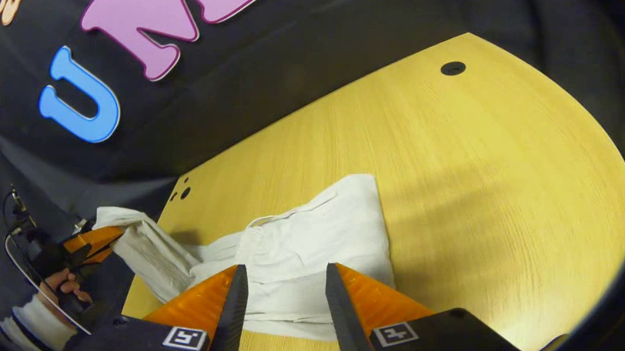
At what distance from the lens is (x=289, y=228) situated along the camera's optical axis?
0.345 m

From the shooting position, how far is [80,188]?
65.3 cm

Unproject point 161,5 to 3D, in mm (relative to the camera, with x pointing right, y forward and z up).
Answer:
(-279, 298, 373)

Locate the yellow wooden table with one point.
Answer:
[479, 171]

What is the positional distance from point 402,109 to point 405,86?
0.268ft

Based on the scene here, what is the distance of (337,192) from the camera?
13.12 inches

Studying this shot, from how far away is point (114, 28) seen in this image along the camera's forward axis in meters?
0.300

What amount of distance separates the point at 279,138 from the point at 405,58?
39.0cm

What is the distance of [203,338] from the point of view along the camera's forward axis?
0.062 m

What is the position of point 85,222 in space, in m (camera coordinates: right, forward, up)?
(-0.952, 0.697, -0.254)

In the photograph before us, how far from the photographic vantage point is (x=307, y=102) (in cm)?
59.3

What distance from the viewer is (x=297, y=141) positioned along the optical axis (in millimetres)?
536

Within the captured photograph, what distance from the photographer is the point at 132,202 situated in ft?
2.568

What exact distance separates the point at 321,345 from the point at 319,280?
0.090 meters

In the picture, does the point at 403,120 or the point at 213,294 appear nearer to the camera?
the point at 213,294

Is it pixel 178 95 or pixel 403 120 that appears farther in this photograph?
pixel 178 95

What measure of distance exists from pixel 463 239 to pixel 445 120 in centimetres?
20.8

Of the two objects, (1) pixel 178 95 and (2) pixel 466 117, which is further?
(1) pixel 178 95
